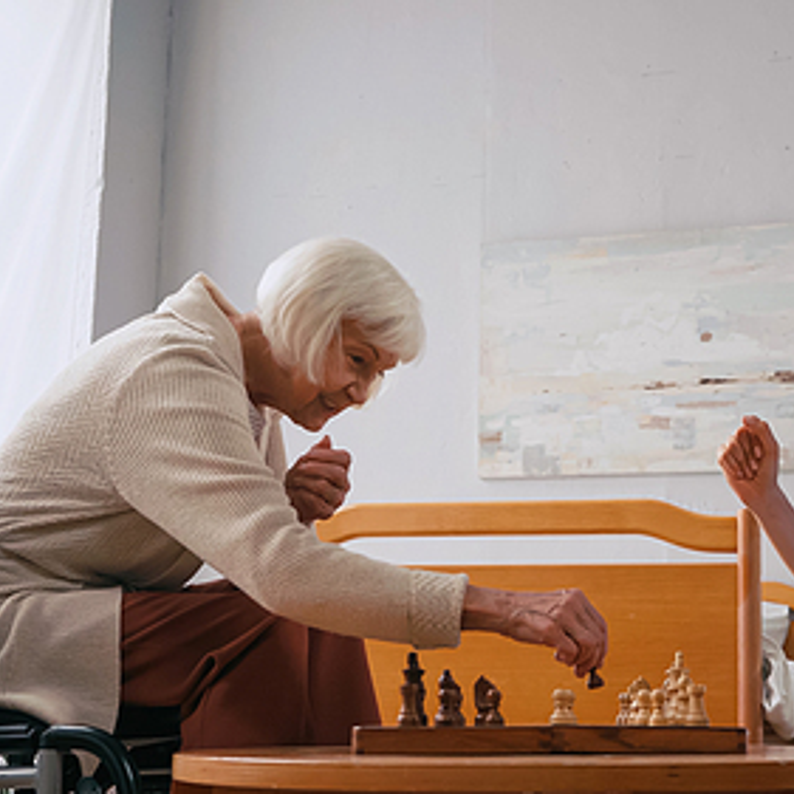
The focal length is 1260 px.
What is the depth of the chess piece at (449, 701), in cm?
150.0
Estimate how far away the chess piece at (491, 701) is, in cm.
151.3
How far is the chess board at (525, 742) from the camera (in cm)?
117.3
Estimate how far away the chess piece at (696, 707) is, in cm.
164.7
